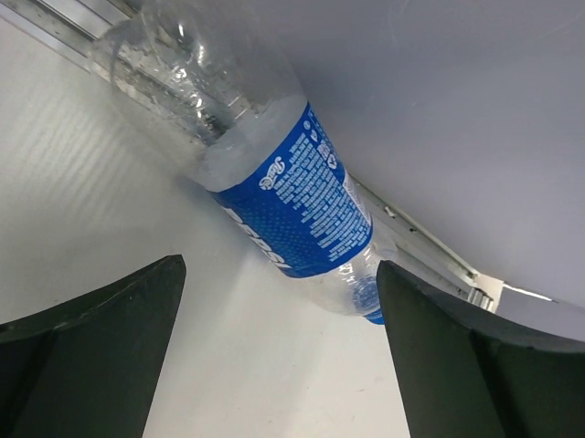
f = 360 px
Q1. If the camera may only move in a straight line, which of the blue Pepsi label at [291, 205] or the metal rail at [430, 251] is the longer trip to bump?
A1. The metal rail

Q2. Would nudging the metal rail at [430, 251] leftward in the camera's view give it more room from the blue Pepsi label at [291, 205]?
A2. No

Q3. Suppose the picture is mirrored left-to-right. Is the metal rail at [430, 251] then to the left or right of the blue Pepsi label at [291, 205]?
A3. Left

